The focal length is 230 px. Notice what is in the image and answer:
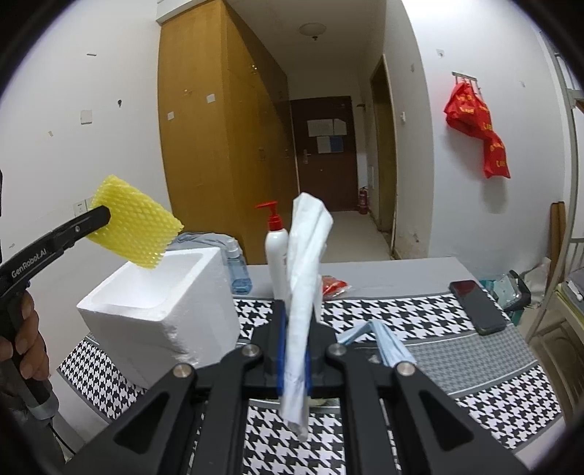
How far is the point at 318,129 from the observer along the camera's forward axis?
341.6cm

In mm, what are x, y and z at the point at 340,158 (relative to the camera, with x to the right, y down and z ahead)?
(817, -1548, 3550)

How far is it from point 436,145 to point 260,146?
1.534 metres

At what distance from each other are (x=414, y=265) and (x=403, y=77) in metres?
1.541

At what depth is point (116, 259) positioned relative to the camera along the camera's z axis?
1049 mm

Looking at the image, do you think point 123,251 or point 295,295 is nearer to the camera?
point 295,295

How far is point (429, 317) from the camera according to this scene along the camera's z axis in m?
0.345

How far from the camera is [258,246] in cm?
193.1

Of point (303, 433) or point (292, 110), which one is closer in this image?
point (303, 433)

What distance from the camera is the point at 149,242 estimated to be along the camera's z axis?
199mm

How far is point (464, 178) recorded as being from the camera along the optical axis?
1024 millimetres

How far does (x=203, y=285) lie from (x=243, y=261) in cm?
22.2

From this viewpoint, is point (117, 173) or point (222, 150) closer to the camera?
point (117, 173)

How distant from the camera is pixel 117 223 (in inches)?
6.43

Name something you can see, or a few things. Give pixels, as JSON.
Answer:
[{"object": "red bag", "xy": [476, 128]}, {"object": "box", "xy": [160, 303]}]

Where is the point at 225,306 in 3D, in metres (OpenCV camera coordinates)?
(-0.102, 0.088, 0.325)

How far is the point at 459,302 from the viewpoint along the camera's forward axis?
14.00 inches

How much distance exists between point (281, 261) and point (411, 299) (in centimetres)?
27.3
